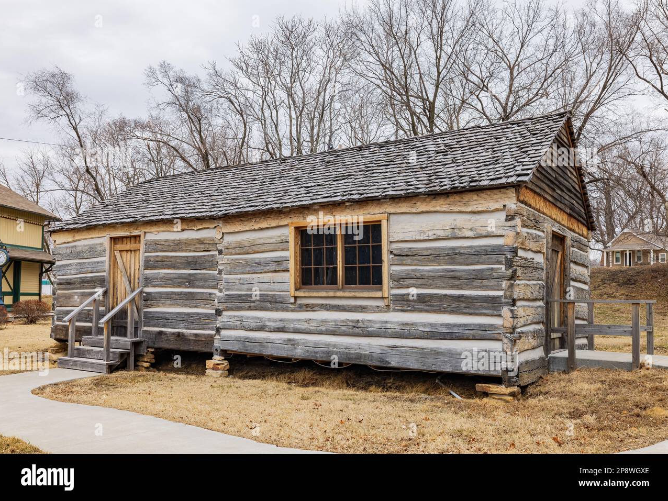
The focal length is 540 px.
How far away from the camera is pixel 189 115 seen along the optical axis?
29.0 metres

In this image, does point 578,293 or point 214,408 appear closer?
point 214,408

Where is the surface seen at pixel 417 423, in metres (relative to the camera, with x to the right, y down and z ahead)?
(0.96, 1.99, 6.26)

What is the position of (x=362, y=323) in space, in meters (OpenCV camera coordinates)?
(0.46, 1.19, 8.84)

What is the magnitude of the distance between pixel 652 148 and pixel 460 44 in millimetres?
9437

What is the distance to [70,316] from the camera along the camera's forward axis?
34.9 ft

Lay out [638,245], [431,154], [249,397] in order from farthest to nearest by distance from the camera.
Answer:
[638,245] > [431,154] > [249,397]

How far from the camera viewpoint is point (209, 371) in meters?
10.4

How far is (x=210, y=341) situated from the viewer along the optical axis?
1061cm

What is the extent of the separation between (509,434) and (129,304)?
8453 millimetres

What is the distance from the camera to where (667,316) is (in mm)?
18322

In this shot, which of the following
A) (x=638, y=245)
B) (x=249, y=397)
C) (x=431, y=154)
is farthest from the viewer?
(x=638, y=245)

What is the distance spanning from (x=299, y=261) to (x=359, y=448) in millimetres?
4828

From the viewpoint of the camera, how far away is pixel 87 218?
12.7 metres

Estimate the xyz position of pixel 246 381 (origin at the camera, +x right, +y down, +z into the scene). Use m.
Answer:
(-1.54, 2.32, 9.57)

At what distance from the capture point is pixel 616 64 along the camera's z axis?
2193cm

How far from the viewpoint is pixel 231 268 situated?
10441 mm

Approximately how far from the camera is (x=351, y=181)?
32.2 ft

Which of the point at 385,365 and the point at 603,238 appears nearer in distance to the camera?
the point at 385,365

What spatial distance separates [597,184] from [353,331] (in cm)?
1911

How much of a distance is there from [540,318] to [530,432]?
315 centimetres

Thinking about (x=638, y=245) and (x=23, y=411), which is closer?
(x=23, y=411)

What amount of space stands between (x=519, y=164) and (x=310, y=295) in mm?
3980
